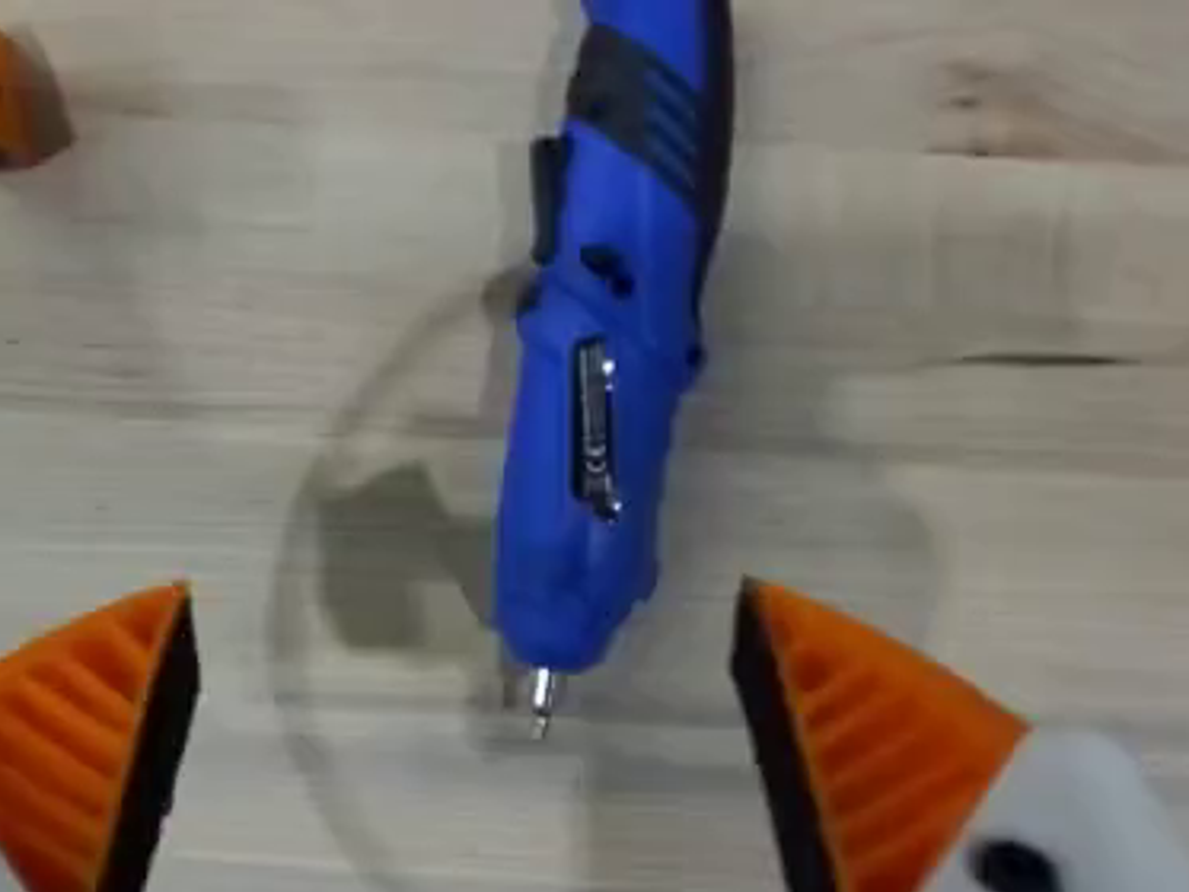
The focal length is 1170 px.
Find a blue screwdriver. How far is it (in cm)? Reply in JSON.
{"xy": [635, 160], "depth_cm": 31.2}
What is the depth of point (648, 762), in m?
0.376
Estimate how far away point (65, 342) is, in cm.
36.2
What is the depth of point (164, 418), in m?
0.365
